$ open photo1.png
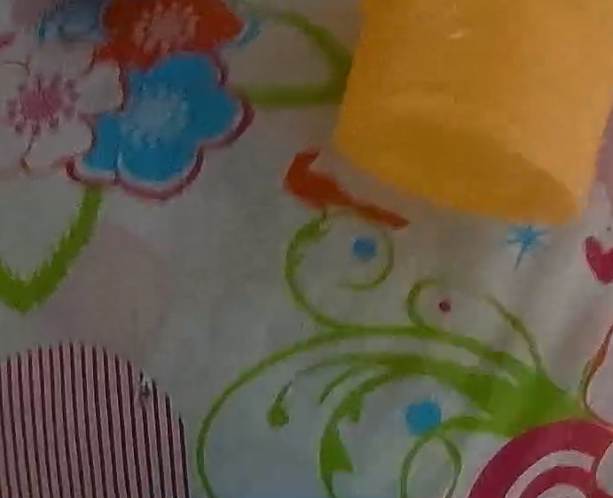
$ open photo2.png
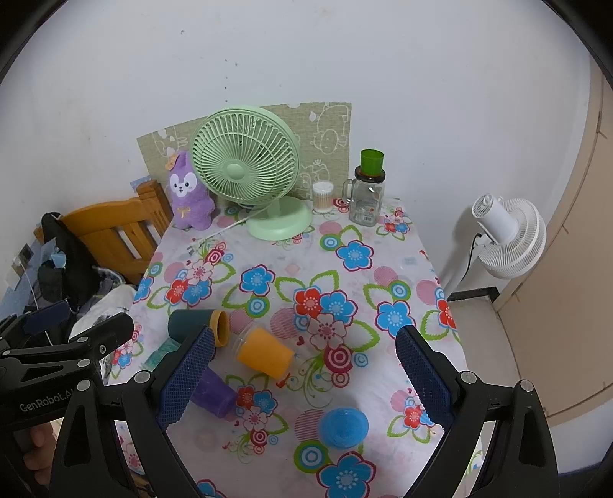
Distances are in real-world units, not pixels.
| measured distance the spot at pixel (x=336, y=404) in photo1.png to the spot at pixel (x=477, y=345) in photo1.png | 3.8 centimeters |
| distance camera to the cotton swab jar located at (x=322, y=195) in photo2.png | 58.9 centimeters |
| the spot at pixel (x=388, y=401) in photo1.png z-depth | 12.2 centimeters |
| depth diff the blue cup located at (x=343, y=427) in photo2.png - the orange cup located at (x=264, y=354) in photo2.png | -9.0 centimeters |
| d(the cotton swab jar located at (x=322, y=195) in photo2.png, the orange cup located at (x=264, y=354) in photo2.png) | 41.6 centimeters |
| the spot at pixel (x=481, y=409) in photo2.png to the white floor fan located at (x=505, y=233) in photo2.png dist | 75.0 centimeters |
